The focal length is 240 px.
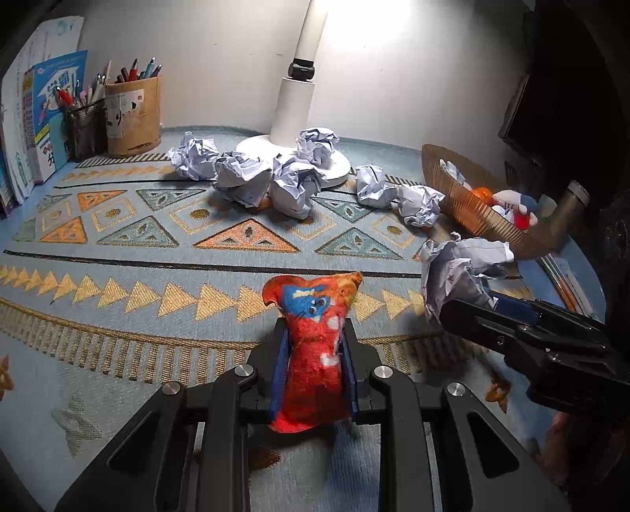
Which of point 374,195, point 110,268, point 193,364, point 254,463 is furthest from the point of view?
point 374,195

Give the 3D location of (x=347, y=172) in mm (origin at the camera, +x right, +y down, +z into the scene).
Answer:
(46, -116, 294)

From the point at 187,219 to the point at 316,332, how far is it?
166 millimetres

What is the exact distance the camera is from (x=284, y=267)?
183 mm

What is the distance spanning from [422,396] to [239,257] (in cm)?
15.5

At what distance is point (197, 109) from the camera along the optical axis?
315 mm

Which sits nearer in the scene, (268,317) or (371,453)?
(371,453)

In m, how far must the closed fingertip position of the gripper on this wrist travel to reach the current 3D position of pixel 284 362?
0.04

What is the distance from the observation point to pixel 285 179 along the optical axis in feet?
0.66

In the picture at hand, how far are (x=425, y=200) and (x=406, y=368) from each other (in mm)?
187

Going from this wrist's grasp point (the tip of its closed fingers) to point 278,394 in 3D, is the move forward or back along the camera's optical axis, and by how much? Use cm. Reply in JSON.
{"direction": "back", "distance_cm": 5.5}

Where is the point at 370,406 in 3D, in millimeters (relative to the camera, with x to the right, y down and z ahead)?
(19, 46, 66)

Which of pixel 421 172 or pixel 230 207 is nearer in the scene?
pixel 230 207

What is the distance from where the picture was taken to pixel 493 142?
1.294 ft

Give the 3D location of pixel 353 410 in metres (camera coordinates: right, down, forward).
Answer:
(0.013, 0.047, 0.066)

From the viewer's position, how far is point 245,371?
0.249 ft

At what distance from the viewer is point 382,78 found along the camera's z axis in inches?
12.27

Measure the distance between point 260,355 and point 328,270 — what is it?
0.365 ft

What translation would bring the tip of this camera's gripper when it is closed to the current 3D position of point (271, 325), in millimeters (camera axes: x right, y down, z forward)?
(-25, 4, 17)

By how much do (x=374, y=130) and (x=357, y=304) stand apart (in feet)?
1.16

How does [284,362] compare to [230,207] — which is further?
[230,207]

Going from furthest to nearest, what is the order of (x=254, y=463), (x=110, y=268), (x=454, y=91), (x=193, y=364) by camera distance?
(x=454, y=91) → (x=110, y=268) → (x=193, y=364) → (x=254, y=463)

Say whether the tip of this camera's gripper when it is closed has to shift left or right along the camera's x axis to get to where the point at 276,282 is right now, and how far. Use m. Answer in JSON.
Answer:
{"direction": "left", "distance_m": 0.019}

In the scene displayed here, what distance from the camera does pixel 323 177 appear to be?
206 mm

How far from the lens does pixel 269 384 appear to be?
0.07 metres

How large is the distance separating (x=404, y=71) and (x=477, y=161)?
0.28m

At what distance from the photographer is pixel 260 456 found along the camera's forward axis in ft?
0.30
